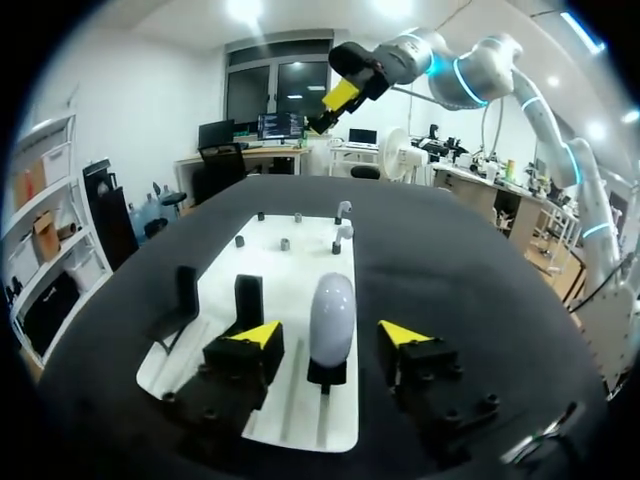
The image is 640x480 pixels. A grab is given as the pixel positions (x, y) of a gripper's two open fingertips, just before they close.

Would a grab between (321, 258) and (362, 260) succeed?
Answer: No

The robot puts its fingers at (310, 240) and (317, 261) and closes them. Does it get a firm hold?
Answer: No

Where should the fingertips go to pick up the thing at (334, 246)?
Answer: [[322, 246], [359, 248]]

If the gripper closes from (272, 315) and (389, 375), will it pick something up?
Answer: Yes

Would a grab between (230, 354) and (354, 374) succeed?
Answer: No

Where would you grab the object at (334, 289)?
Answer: [[291, 335], [369, 339]]

